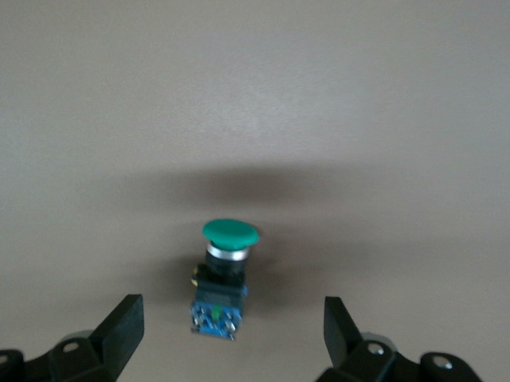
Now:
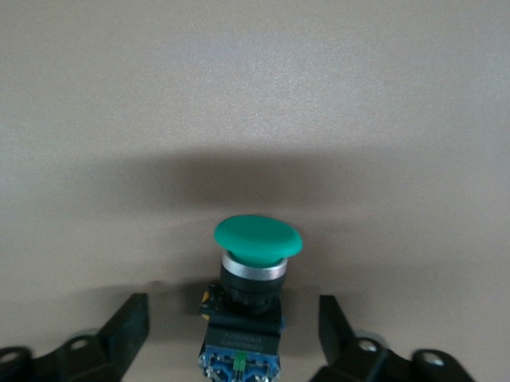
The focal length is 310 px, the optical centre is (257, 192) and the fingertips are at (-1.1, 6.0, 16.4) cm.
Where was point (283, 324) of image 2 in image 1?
[245, 288]
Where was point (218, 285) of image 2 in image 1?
[203, 264]
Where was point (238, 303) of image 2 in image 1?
[216, 275]
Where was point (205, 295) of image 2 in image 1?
[195, 271]
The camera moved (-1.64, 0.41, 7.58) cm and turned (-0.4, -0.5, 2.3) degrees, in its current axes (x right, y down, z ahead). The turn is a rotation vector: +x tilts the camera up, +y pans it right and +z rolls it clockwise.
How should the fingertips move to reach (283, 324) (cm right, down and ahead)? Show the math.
Same point in image 1: (245, 288)
Lens distortion: small
With the camera's turn undone = (245, 288) rotated by (0.4, 0.5, -2.3) degrees = (252, 286)
Disparity in y = 286 - 324 = -38 px
Pixels from centre = 286 - 192 = 94 px
Depth = (focal length * move down - pixels from centre * move ahead) / disparity = (310 * 0.41 - 94 * 7.58) / (-38) = (127.1 - 712.52) / (-38) = -585.42 / (-38) = 15.4 cm
Right of the camera = (x - centre x) * depth / focal length = (283 - 257) * 15.4 / 310 = 1.3 cm
Down from the camera = (y - centre y) * depth / focal length = (324 - 192) * 15.4 / 310 = 6.6 cm
From the fingertips = (right, down, depth) - fingertips = (1.3, 6.6, 15.4) - (-1.1, 6.0, 16.4) = (2.4, 0.6, -1.0) cm
Between the fingers? maybe
